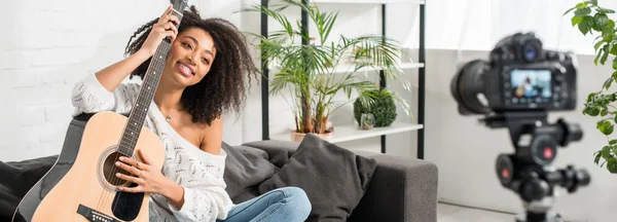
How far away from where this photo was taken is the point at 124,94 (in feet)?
7.96

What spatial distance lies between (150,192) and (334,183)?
0.96 m

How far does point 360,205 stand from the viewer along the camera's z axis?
3.07m

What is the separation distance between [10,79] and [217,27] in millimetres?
786

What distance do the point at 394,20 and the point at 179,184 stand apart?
258 centimetres

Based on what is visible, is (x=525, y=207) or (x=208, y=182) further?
(x=208, y=182)

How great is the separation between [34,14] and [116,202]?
1067mm

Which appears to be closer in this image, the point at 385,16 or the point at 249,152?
the point at 249,152

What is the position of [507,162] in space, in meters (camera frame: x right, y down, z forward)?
(0.27, 0.07, 1.17)

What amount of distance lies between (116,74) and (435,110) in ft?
8.88

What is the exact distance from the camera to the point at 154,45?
2.23m

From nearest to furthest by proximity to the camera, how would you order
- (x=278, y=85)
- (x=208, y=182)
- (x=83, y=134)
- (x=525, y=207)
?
(x=525, y=207), (x=83, y=134), (x=208, y=182), (x=278, y=85)

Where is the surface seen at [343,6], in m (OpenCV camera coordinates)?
(0.18, -0.54, 4.38)

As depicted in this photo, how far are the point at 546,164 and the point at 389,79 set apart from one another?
3.57 meters

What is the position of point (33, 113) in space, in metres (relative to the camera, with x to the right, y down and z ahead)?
(-0.96, 0.01, 2.96)

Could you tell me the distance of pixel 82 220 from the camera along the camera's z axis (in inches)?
80.5

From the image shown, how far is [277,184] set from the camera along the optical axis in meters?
3.00

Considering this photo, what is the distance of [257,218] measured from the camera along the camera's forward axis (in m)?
2.55

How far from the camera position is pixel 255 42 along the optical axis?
3.80 meters

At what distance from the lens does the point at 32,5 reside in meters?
2.90

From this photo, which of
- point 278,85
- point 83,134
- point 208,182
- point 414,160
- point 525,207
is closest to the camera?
point 525,207

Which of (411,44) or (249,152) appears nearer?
(249,152)

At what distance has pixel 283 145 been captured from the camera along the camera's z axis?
333cm
